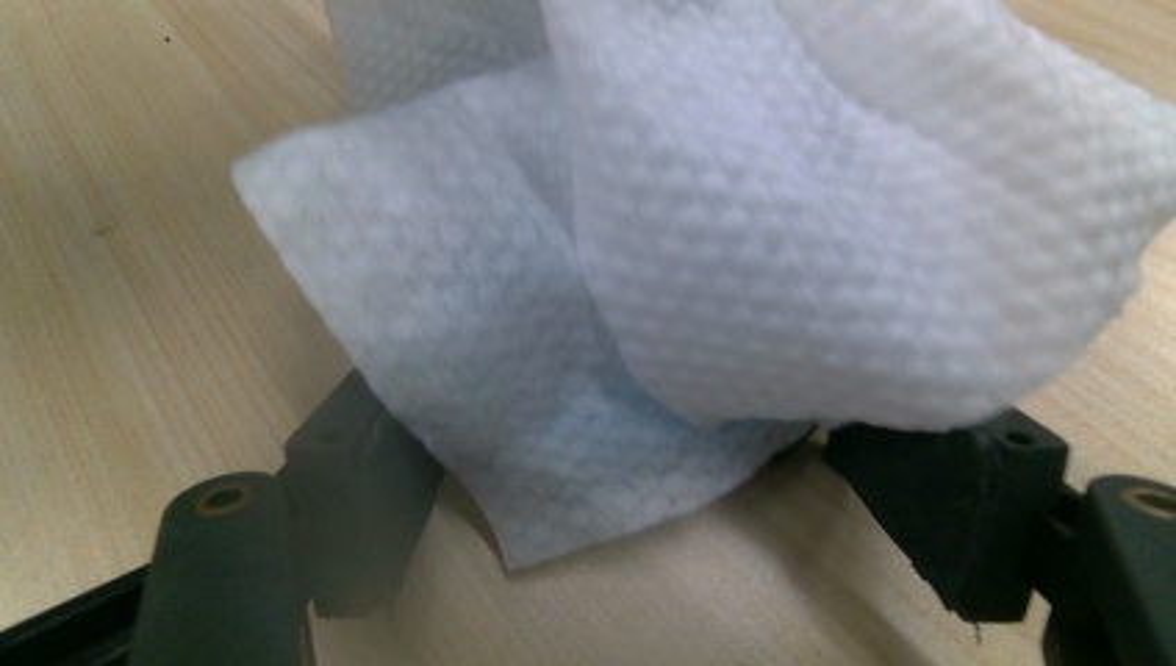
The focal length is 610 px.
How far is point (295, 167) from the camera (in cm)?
6.7
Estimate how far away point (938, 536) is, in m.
0.070
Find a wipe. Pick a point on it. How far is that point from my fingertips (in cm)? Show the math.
Where the fingertips would meet: at (634, 367), depth ~ 11.2 cm
Wipe: at (777, 237), depth ~ 5.9 cm
Forward = object depth - fingertip depth = 5.9 - 11.2 = -5.3 cm
Right of the fingertips ~ 1.0 cm
Down from the fingertips ~ -1.6 cm
Distance = sqrt(forward**2 + right**2 + down**2) = sqrt((-5.3)**2 + 1.0**2 + (-1.6)**2) = 5.6 cm
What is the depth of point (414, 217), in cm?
6.8
